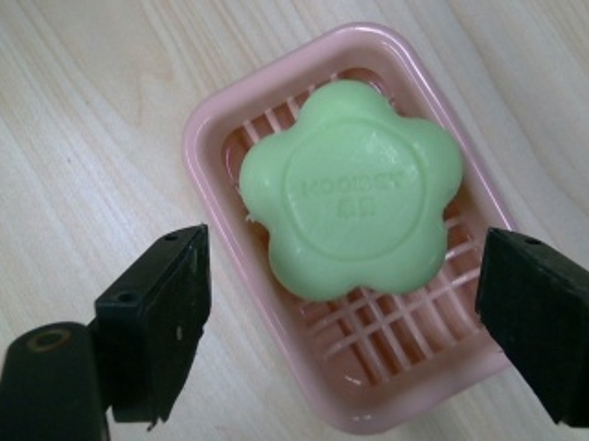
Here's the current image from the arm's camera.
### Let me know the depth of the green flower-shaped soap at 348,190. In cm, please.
I'd say 10.8 centimetres.

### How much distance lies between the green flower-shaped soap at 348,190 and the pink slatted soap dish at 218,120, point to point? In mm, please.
53 millimetres

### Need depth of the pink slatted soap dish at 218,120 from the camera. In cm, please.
About 13.2 centimetres.

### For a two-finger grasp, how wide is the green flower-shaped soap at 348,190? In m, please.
That'd be about 0.061 metres.

